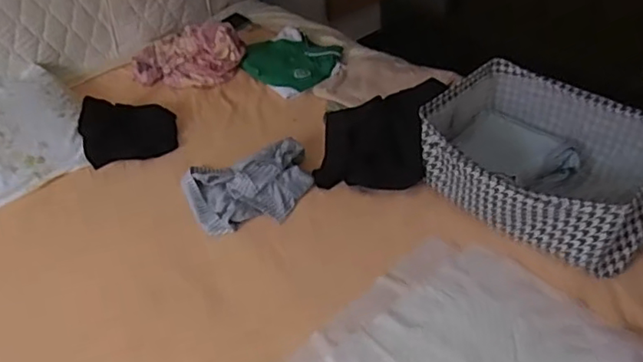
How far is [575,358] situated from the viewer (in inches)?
39.29

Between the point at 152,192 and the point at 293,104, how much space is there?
1.586ft

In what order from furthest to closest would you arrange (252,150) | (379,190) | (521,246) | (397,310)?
1. (252,150)
2. (379,190)
3. (521,246)
4. (397,310)

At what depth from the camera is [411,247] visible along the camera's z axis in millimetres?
1264

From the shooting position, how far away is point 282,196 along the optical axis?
1354 millimetres

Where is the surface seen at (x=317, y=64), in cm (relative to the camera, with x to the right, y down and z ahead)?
(-1.3, -36.6, 183.8)

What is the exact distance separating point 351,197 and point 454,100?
33.9cm

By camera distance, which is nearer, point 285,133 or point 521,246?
point 521,246

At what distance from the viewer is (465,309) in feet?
3.590

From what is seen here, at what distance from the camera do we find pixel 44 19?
5.665 ft

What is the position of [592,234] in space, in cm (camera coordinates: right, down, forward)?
(51.7, 10.2, 111.3)

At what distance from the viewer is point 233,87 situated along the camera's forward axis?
179.4 centimetres

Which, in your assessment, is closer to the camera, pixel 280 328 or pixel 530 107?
pixel 280 328

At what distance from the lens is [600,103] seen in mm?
1340

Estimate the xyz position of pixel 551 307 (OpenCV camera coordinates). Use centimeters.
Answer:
(42.3, 23.3, 107.6)

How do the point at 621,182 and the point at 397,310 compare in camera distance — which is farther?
the point at 621,182

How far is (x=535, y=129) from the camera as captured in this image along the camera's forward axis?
149.7cm

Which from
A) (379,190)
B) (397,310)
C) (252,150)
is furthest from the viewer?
(252,150)

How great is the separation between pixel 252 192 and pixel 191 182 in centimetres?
16.1

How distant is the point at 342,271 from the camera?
4.137ft

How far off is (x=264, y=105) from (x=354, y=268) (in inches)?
25.67

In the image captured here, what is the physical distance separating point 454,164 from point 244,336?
57.1 centimetres

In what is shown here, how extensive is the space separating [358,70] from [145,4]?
0.755 metres
